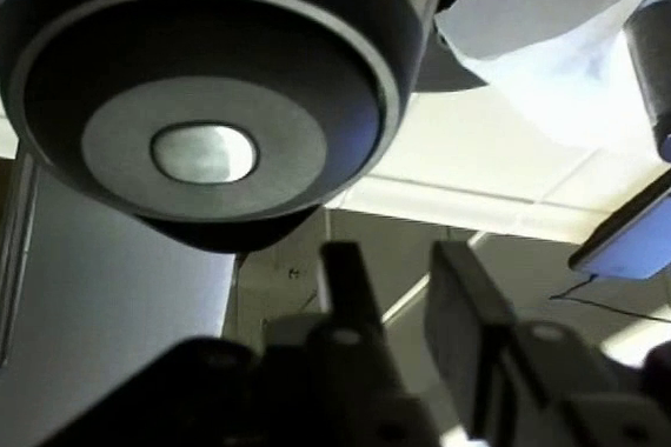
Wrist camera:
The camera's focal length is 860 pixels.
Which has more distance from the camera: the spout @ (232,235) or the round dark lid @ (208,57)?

the spout

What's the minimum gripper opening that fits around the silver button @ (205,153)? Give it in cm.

2.6 centimetres

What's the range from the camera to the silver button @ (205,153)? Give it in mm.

223 millimetres

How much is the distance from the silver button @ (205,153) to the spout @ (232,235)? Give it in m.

0.054 metres

